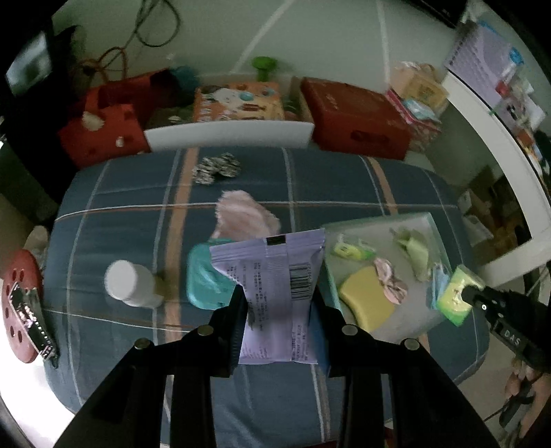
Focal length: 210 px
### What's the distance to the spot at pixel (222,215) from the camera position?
Depth: 31.2 cm.

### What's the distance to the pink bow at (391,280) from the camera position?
Depth: 31.0 cm.

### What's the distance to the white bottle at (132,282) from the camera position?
Depth: 20.5 cm.

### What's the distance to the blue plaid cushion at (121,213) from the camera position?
Depth: 33.1 cm.

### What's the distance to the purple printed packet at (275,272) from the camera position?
Depth: 10.7 cm.

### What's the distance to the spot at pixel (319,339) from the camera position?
Depth: 8.3 cm.

